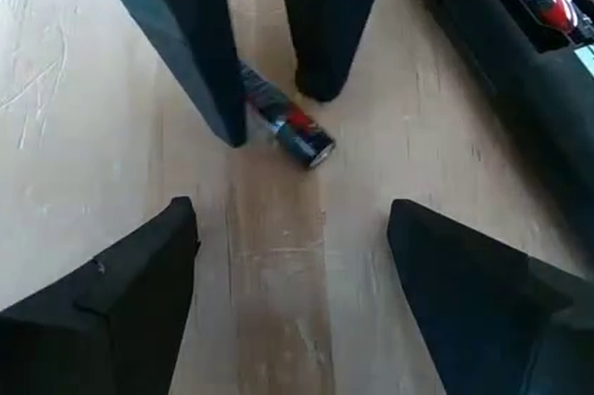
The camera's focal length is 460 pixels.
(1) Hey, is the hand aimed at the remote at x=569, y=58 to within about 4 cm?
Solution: No.
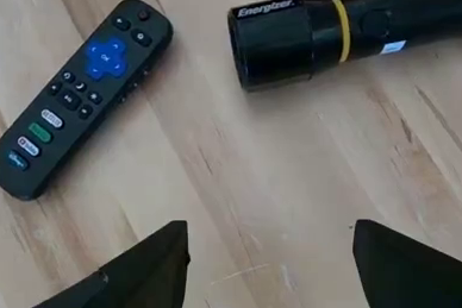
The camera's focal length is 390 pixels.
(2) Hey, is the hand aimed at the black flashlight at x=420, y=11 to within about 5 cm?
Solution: No.
